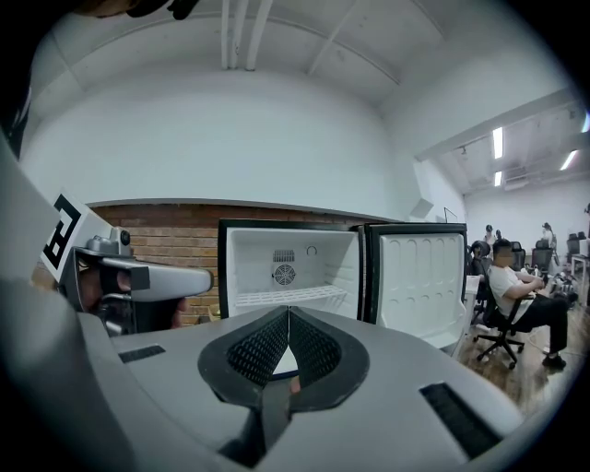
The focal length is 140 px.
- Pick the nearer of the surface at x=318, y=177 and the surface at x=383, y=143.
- the surface at x=318, y=177
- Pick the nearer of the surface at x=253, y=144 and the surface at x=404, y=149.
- the surface at x=253, y=144
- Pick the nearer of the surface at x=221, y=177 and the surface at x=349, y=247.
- the surface at x=349, y=247
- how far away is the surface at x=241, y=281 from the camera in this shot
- 500 millimetres
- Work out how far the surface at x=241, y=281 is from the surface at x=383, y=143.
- 1992 millimetres
